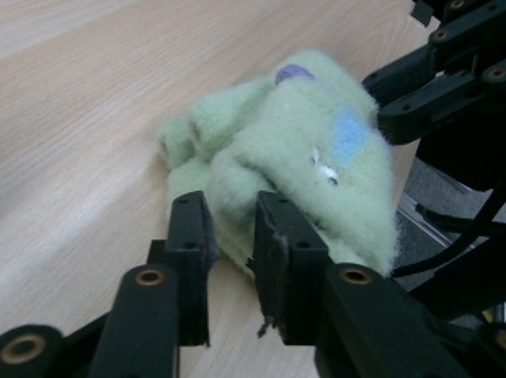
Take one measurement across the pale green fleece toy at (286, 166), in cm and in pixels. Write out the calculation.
Physical size ~ 8.3 cm
Edge pixels: (171, 173), (391, 160)
Size in pixels = sqrt((391 - 171)**2 + (173 - 160)**2) = 220 px
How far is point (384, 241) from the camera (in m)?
0.101
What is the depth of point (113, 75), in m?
0.171
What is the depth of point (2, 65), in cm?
15.1
